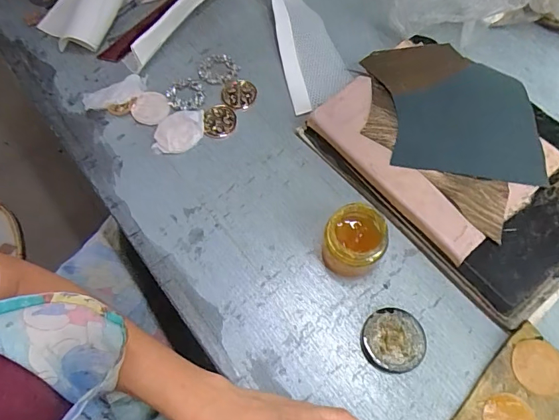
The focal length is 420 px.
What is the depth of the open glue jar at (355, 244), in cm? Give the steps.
Endpoints: (354, 202), (354, 277)
Actual size ≈ 7.3 cm
Apparent size = 277 − 202 = 75 px
Distance from the camera = focal length × actual size / apparent size = 420 × 7.3 / 75 = 40.9 cm
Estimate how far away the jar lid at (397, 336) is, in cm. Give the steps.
Endpoints: (391, 307), (391, 373)
Actual size ≈ 6.3 cm
Apparent size = 373 − 307 = 66 px
Distance from the camera = focal length × actual size / apparent size = 420 × 6.3 / 66 = 40.1 cm
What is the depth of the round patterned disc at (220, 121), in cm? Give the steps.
Endpoints: (203, 120), (237, 120)
Actual size ≈ 4.2 cm
Apparent size = 237 − 203 = 34 px
Distance from the camera = focal length × actual size / apparent size = 420 × 4.2 / 34 = 51.9 cm
